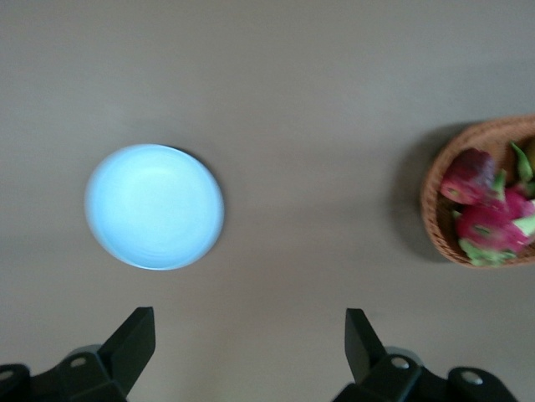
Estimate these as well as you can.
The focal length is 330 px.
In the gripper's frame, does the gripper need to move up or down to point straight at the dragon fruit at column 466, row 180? up
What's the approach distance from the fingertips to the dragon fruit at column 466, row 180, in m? about 0.307m
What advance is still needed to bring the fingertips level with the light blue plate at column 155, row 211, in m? about 0.354m
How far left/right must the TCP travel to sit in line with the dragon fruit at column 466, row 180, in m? 0.293m right
